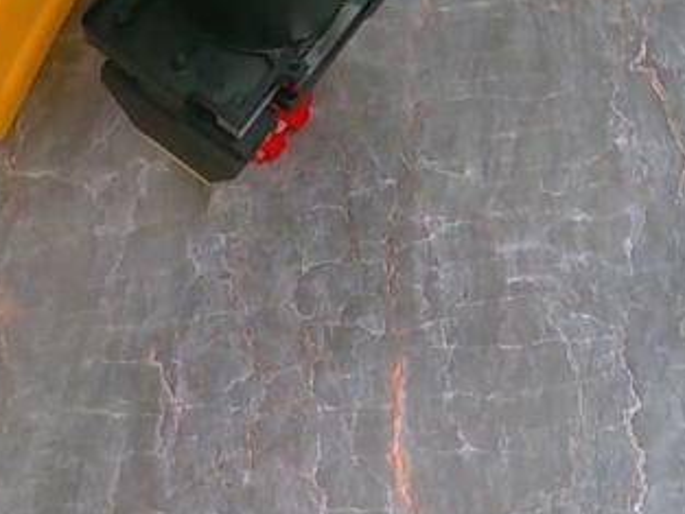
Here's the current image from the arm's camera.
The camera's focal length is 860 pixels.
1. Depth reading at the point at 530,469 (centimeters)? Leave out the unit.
30.5
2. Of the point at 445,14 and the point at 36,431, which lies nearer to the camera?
point at 36,431
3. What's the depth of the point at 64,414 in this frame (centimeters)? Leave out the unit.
33.3
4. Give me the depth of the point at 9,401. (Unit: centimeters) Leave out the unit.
33.8
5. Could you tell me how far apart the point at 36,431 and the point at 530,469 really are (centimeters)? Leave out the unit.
19.2
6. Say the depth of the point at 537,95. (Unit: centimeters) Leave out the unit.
36.1
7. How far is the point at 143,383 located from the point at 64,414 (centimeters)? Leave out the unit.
3.4
